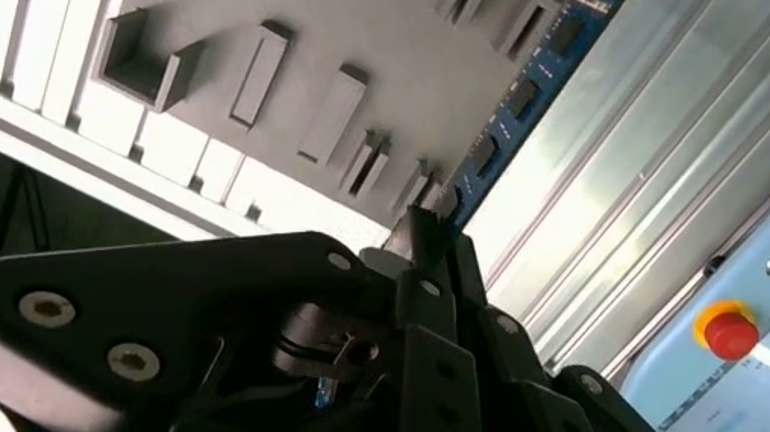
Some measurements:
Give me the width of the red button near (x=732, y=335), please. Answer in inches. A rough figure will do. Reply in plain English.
The real-world width of the red button near (x=732, y=335) is close to 1 inch.
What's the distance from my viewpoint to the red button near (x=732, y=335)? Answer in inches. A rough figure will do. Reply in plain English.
The picture puts the red button near (x=732, y=335) at a depth of 14 inches.
